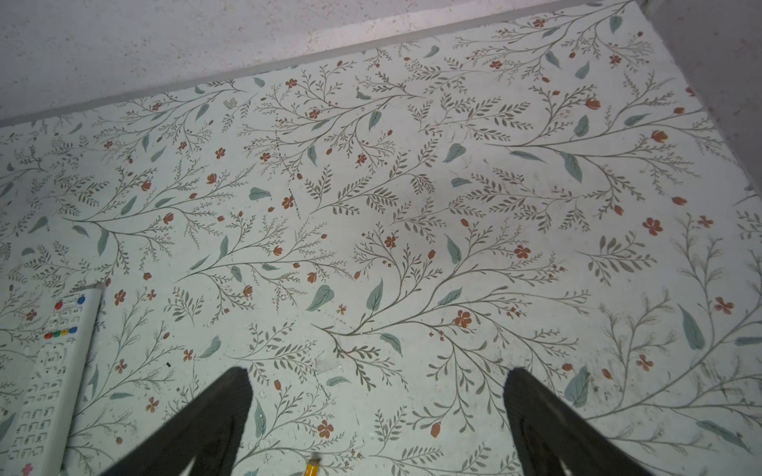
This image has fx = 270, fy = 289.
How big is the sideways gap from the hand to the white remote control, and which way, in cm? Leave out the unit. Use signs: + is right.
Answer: -36.3
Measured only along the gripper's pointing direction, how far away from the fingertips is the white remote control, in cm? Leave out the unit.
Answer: 17.4
